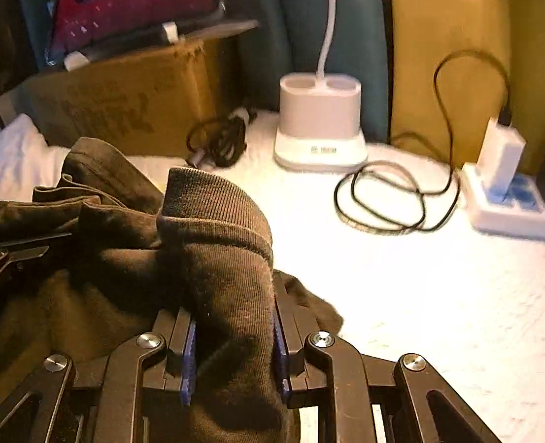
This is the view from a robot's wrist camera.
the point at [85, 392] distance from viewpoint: 57 mm
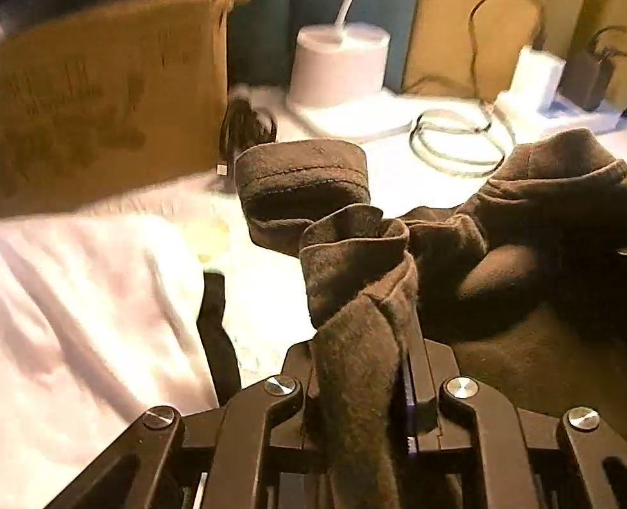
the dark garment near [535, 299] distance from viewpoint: 132 mm
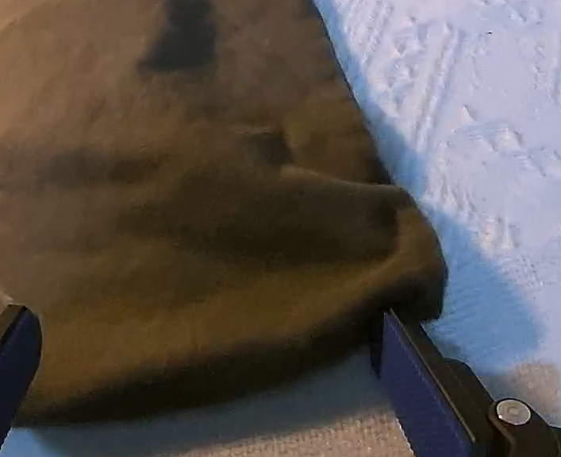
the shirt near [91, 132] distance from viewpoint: 171 mm
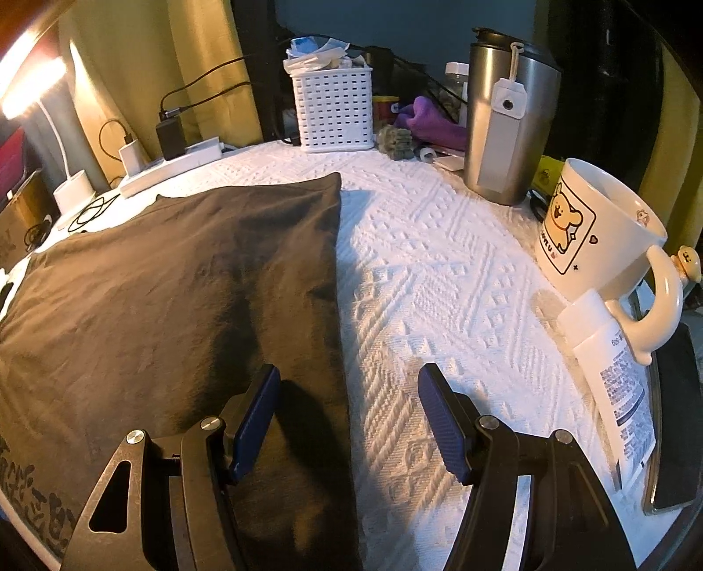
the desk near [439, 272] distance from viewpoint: 168 mm
